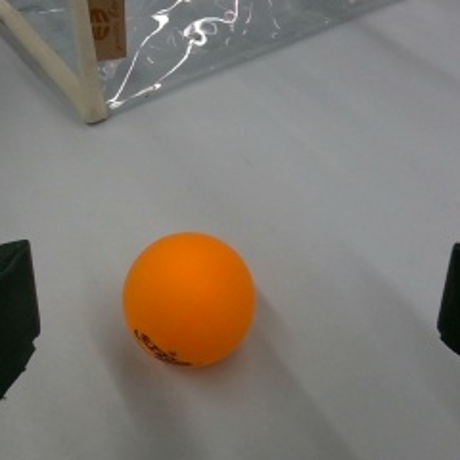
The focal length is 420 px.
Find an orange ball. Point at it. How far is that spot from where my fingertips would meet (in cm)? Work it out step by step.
Where the fingertips would meet: at (235, 253), depth ≈ 11.2 cm
Orange ball: at (186, 284), depth ≈ 11.1 cm
Forward = object depth - fingertip depth = 11.1 - 11.2 = -0.1 cm
Right of the fingertips ≈ -1.3 cm
Down from the fingertips ≈ 0.8 cm
Total distance = √(forward² + right² + down²) = √((-0.1)² + (-1.3)² + 0.8²) = 1.5 cm
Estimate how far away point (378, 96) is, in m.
0.220
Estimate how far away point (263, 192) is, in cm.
18.0
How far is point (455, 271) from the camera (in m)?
0.084
